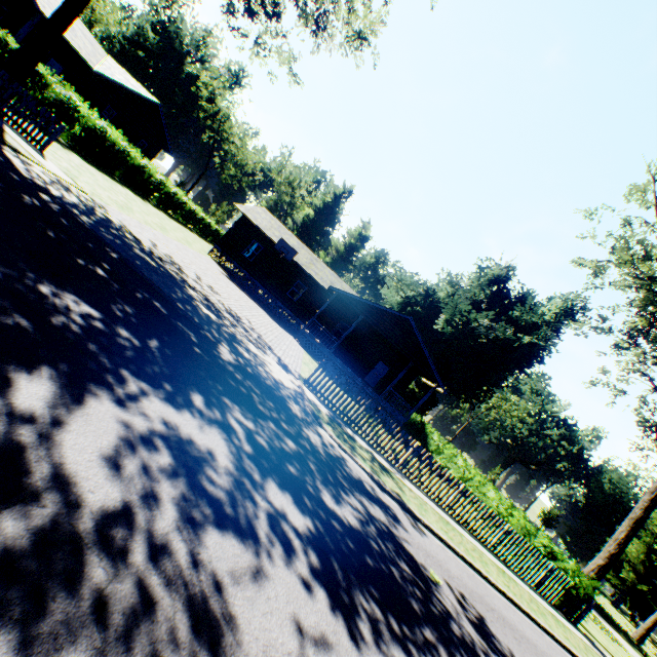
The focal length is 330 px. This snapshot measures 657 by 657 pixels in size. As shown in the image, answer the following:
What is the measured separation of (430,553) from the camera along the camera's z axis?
7.55m

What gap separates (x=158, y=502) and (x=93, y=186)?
15673 millimetres

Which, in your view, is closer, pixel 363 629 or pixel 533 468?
pixel 363 629

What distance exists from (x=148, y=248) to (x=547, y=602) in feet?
66.1

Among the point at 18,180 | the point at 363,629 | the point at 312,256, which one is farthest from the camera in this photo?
the point at 312,256

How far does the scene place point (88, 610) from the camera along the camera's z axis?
2002 millimetres

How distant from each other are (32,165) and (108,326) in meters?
7.83

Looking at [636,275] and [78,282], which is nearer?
[78,282]

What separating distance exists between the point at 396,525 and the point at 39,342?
24.4ft

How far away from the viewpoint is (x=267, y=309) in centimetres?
2673

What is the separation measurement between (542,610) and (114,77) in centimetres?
3792

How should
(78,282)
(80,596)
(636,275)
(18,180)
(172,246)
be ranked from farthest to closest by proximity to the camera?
(636,275) → (172,246) → (18,180) → (78,282) → (80,596)

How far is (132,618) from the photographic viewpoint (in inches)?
84.1

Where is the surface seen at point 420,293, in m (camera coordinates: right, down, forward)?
(12.38, -4.77, 44.25)

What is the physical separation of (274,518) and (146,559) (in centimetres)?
189

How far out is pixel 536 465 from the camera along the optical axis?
75500mm

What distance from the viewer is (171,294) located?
29.4 ft

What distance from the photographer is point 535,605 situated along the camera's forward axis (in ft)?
35.1

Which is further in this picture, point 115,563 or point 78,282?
point 78,282

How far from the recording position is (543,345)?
33.0m

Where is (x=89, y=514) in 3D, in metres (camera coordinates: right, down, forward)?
(-1.80, 1.40, 2.47)

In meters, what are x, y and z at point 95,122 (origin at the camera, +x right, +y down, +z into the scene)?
(-13.46, -11.91, 19.02)

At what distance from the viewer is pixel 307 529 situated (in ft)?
14.8
